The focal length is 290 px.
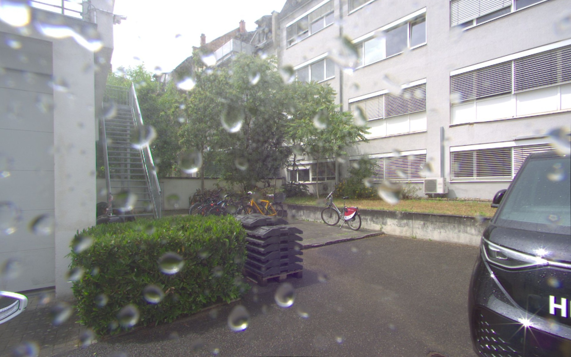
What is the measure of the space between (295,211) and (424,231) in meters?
5.06

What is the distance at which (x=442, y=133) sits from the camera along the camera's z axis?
1249cm

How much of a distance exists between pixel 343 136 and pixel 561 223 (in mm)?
10537

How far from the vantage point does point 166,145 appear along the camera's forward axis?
1559 centimetres

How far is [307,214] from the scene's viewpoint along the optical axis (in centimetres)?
1106

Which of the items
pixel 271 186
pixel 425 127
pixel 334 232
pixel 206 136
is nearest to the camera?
pixel 334 232

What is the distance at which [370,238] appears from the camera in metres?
8.16

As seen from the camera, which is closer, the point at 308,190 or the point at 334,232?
the point at 334,232

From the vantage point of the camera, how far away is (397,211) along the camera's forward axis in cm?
846

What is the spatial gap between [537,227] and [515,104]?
1118cm

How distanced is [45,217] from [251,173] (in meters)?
9.81

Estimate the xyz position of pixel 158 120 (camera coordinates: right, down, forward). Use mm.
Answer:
(-6764, -3245, 15528)

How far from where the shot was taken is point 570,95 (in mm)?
9703

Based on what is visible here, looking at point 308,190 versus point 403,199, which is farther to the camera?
point 308,190

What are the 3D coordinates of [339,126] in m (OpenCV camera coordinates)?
(2.35, -2.41, 12.71)

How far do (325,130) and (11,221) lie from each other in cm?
1150

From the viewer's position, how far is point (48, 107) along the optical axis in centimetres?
480

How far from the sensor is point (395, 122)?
14.4m

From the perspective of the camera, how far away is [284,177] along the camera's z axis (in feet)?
67.1

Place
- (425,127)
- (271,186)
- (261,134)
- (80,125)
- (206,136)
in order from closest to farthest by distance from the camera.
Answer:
(80,125) → (206,136) → (425,127) → (261,134) → (271,186)

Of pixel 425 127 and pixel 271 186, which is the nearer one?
pixel 425 127

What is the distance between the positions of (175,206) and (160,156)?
2.76 metres

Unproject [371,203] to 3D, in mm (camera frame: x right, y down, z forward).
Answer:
(3275, 727, 11184)
